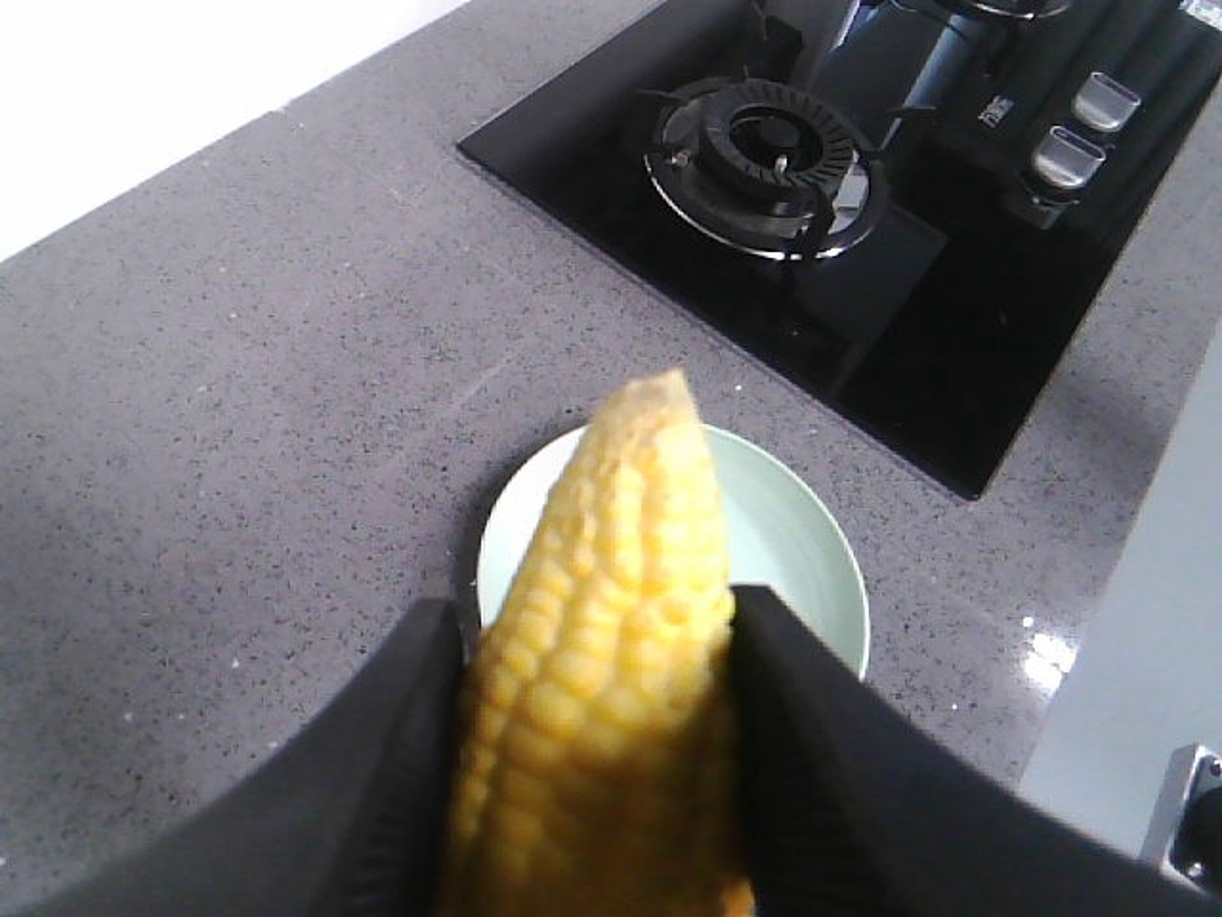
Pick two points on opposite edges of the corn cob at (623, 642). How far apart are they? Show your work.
Physical span ≈ 2.8 cm
Opposite edges: (482, 642), (726, 642)
Span in pixels = 726 − 482 = 244 px
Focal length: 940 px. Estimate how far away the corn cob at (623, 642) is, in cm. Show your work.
Depth = focal length × physical span ÷ span in pixels = 940 × 2.8 ÷ 244 = 10.8 cm
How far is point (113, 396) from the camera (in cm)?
50.2
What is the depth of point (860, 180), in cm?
68.4
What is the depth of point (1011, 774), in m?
0.476
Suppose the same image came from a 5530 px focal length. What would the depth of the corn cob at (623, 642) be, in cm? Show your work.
Depth = focal length × physical span ÷ span in pixels = 5530 × 2.8 ÷ 244 = 63.5 cm
